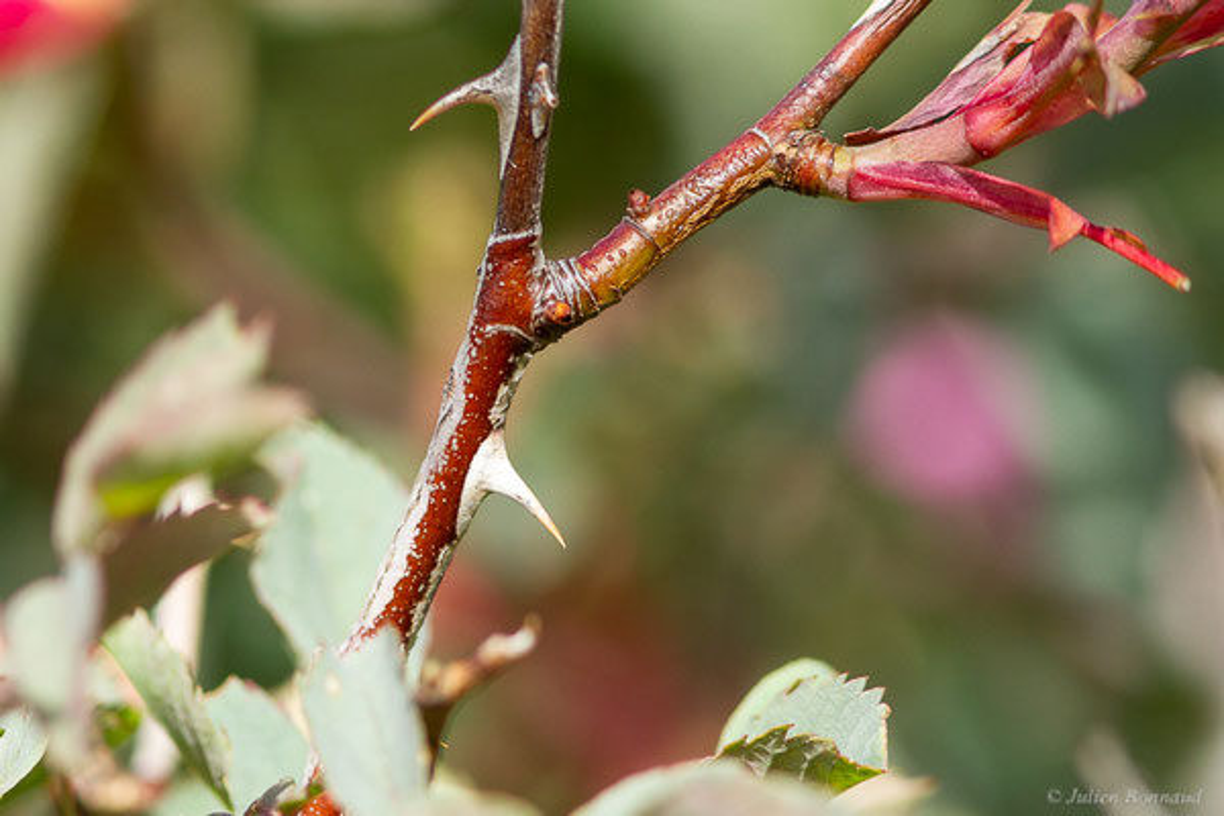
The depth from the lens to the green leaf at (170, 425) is 11.1 centimetres.
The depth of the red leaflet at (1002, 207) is 11.8 centimetres.
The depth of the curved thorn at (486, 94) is 12.0 centimetres.
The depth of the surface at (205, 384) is 11.4 centimetres.
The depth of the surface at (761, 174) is 12.3 centimetres.
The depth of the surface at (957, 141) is 12.0 centimetres.
